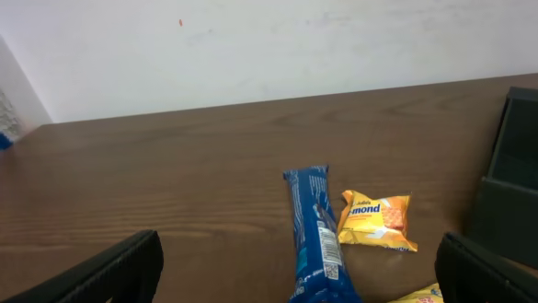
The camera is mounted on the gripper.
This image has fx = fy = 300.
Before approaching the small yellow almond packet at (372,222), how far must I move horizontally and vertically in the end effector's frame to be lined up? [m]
right 0.071, down 0.117

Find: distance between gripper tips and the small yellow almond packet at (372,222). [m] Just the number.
0.200

